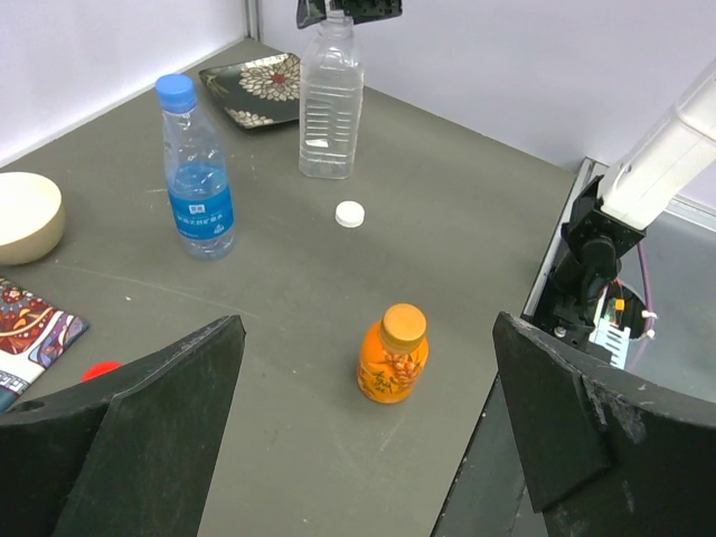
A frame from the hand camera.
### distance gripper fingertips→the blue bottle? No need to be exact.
35 cm.

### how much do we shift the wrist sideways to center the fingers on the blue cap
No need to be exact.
17 cm to the left.

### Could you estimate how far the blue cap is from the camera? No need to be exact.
38 cm.

